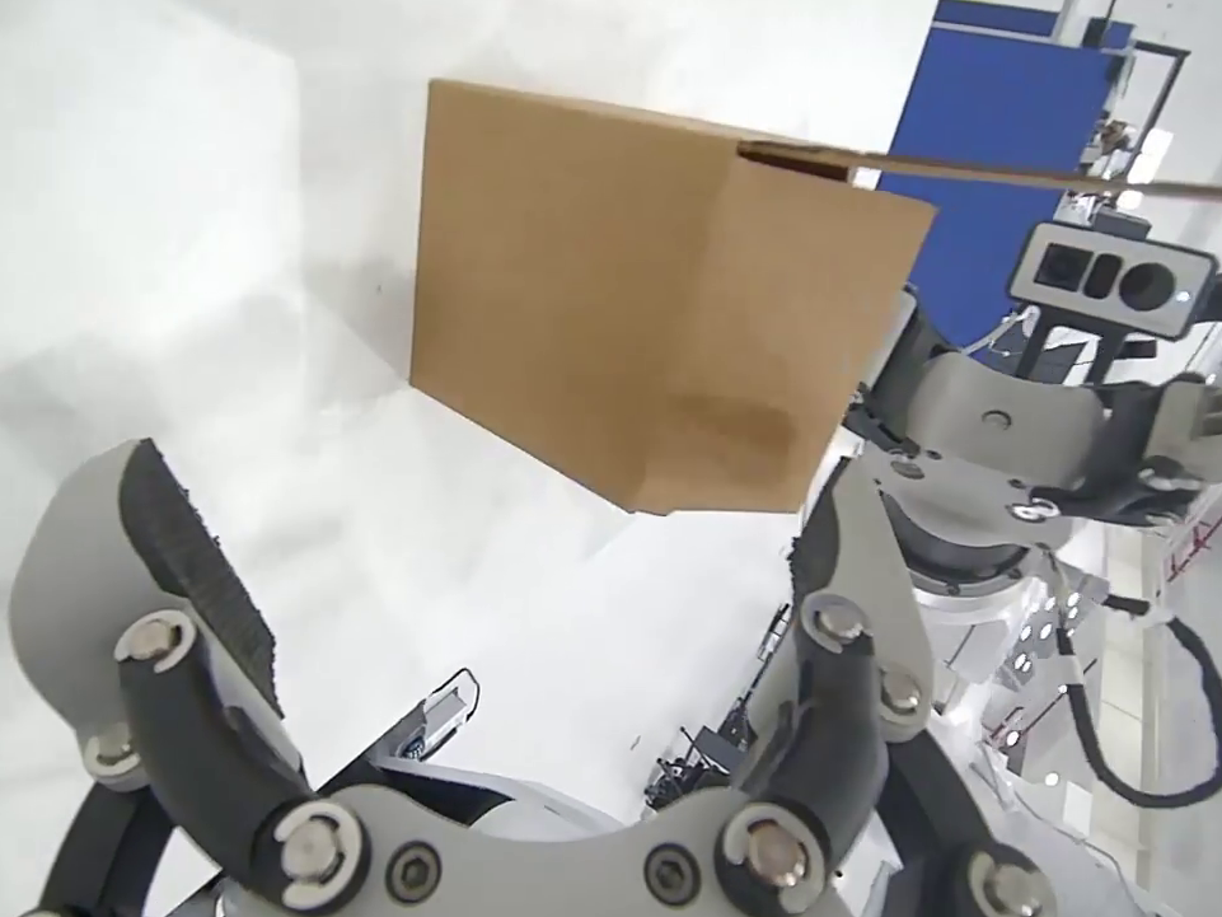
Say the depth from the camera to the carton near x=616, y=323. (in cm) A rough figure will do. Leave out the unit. 13
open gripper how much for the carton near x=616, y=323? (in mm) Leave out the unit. 76
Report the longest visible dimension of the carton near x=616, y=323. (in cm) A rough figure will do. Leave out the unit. 11
